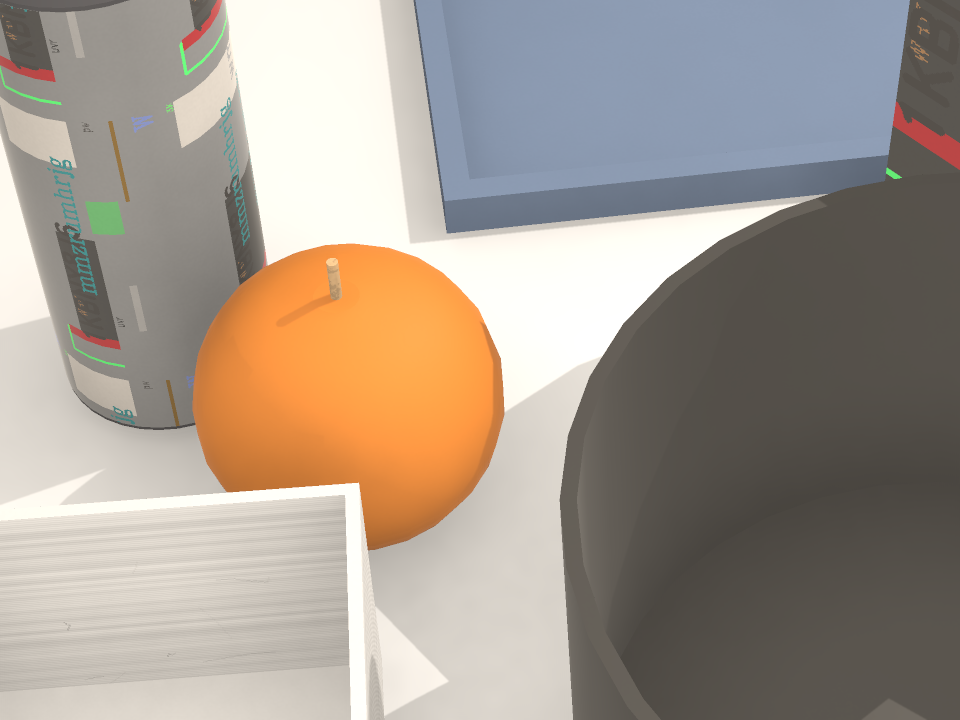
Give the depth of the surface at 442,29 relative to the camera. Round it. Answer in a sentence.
In camera coordinates, the surface at 442,29 has a depth of 59 centimeters.
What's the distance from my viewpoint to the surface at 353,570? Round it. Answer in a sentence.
Relative to the camera, the surface at 353,570 sits at a depth of 40 centimeters.
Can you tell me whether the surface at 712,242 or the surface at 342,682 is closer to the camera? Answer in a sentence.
When the surface at 712,242 and the surface at 342,682 are compared by distance to the camera, the closer is the surface at 342,682.
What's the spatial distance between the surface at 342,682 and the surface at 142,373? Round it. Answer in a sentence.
The surface at 342,682 and the surface at 142,373 sit about 9 centimeters from each other.
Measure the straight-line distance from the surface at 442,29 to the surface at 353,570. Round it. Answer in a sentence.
The vector from the surface at 442,29 to the surface at 353,570 has a length of 23 centimeters.
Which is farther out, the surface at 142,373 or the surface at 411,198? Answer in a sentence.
As for the surface at 142,373 and the surface at 411,198, the farther away is the surface at 411,198.
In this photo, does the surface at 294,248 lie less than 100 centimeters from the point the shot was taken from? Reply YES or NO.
YES
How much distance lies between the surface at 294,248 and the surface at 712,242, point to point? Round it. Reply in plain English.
Straight-line distance, the surface at 294,248 to the surface at 712,242: 11 centimeters.
